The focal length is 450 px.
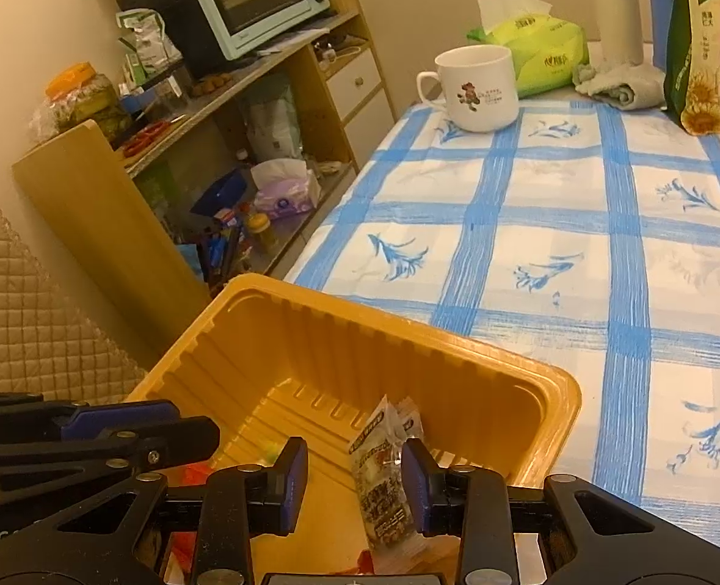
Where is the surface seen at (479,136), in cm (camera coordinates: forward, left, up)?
(46.6, -12.9, 17.1)

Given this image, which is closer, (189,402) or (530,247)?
(189,402)

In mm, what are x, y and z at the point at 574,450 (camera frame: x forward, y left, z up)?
(208, -112, -79)

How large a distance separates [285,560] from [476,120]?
1.443ft

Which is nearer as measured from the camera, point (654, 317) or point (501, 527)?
point (501, 527)

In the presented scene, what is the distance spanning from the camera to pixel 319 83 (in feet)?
3.421

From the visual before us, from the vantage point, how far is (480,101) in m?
0.436

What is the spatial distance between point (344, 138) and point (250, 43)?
352 millimetres

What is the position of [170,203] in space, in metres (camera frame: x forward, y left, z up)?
(1.079, 0.477, 0.235)

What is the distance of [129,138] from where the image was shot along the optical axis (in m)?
0.777

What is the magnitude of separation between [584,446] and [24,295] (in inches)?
33.07

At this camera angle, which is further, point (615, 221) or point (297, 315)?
point (615, 221)

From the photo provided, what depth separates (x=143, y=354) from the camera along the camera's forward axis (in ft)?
3.490

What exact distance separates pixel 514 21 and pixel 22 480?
0.633m

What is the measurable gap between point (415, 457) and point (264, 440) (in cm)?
18.0

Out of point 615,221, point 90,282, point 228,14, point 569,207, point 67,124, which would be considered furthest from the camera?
point 90,282

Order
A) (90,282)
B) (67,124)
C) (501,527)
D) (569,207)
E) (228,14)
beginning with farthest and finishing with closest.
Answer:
(90,282) > (228,14) > (67,124) > (569,207) > (501,527)

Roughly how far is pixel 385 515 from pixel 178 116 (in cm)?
78.2

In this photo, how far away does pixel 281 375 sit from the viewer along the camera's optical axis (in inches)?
11.67

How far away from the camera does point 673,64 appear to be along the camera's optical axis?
0.349 metres

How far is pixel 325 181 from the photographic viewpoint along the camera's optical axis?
113.6cm

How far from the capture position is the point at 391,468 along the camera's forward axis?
0.200 metres

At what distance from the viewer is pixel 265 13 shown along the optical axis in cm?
95.3
